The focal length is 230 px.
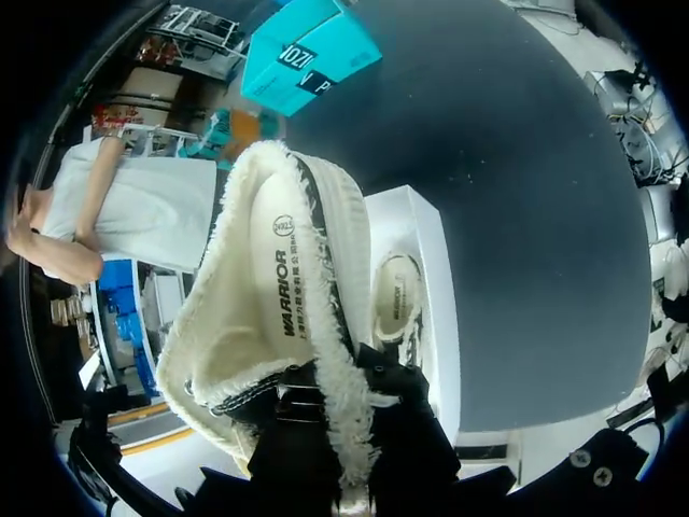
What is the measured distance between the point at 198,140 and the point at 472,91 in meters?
1.74

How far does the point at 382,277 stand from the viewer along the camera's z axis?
0.34 meters

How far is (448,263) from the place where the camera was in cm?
30.2

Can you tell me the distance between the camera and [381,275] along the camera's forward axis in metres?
0.34

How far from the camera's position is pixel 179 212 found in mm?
499

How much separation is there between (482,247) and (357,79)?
1.406 ft

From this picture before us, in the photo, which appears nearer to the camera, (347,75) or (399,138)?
(399,138)

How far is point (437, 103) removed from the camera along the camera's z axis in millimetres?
294

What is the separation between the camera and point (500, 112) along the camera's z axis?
240 millimetres

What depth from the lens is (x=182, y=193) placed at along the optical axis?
1.648 feet

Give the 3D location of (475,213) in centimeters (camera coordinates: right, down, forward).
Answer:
(17.2, -7.6, 28.7)

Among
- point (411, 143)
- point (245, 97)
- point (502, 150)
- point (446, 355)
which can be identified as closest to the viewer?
point (446, 355)

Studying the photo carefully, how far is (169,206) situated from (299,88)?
0.47 m

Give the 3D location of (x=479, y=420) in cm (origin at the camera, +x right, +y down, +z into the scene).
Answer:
(21.6, 26.6, 28.1)

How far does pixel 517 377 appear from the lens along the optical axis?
0.25 meters

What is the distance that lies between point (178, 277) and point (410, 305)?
1997 millimetres

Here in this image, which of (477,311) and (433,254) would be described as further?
(477,311)

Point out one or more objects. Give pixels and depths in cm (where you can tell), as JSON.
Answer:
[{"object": "shoe", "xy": [269, 291]}, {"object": "shoebox", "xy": [436, 291], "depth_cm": 21.5}]
